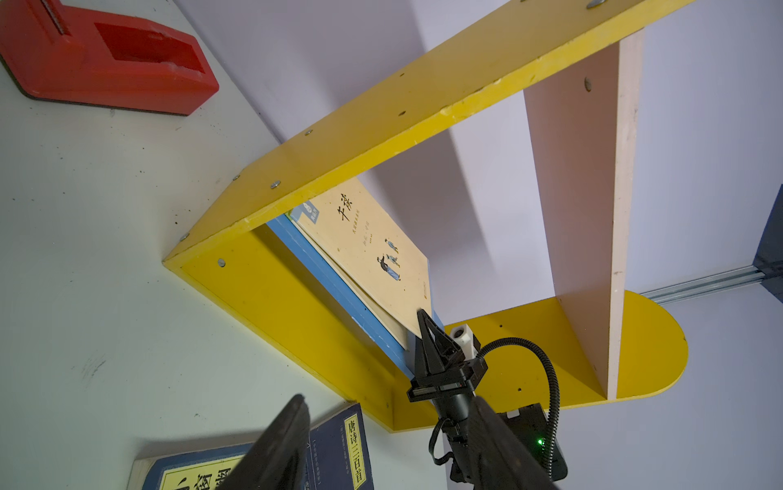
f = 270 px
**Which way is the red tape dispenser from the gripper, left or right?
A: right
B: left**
B

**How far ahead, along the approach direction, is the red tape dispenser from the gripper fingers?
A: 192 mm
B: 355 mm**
A

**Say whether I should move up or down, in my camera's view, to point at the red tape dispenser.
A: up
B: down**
A

